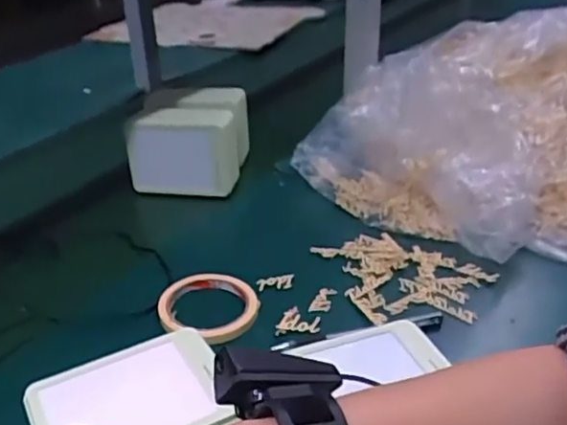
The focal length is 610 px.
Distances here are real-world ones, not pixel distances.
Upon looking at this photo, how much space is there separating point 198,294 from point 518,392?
1.120 feet

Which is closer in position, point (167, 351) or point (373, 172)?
point (167, 351)

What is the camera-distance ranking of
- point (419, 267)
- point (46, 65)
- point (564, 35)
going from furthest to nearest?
point (46, 65)
point (564, 35)
point (419, 267)

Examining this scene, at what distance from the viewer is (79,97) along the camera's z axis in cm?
128.7

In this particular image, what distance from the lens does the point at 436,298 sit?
59.9 centimetres

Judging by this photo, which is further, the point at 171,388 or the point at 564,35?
the point at 564,35

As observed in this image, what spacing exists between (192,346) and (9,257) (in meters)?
0.344

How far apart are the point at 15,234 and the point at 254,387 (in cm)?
52.0

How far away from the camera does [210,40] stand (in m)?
1.476

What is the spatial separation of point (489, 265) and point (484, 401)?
0.328 m

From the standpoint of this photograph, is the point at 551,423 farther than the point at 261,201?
No

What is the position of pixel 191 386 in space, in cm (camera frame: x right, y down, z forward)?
(-6.8, 12.8, 43.5)

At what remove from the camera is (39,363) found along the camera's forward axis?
0.531 metres

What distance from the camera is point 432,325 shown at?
562 millimetres

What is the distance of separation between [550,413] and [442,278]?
0.974ft

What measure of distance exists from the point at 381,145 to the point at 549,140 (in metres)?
0.190

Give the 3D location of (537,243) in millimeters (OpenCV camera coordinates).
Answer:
(267, 34, 669)

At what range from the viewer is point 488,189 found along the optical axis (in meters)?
0.647

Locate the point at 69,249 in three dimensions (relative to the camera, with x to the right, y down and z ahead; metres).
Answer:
(-0.243, 0.042, 0.667)

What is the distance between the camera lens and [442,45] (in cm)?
95.2

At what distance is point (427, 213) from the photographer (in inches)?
28.25

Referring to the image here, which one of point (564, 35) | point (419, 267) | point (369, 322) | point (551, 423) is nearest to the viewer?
point (551, 423)

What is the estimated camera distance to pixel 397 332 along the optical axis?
0.478 metres
